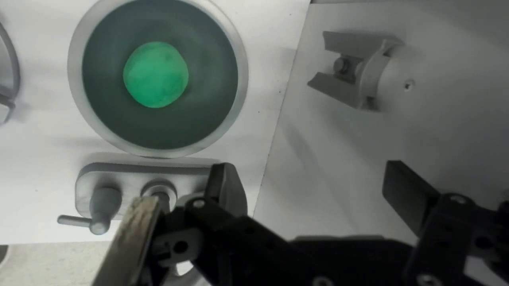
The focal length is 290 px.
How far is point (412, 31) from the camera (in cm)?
16.5
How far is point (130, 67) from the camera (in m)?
0.276
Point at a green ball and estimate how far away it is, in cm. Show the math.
Position in the image: (156, 72)
Opposite edges: (129, 93), (181, 56)
Span in the image = sqrt((181 - 129)^2 + (93 - 56)^2) = 64 px
Real span ≈ 6.3 cm
Distance from the camera = focal length * real span / span in the image = 290 * 6.3 / 64 = 28.5 cm
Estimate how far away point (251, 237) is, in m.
0.088
